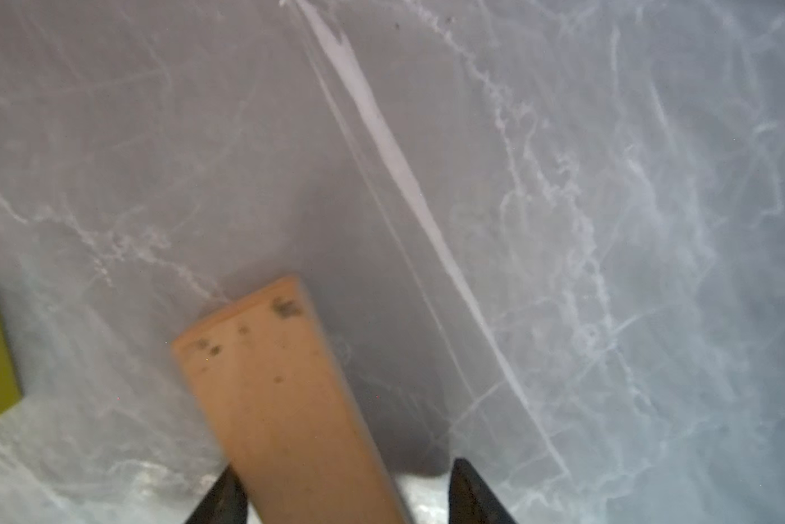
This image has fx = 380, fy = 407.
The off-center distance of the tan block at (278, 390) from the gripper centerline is 1.5 cm left.
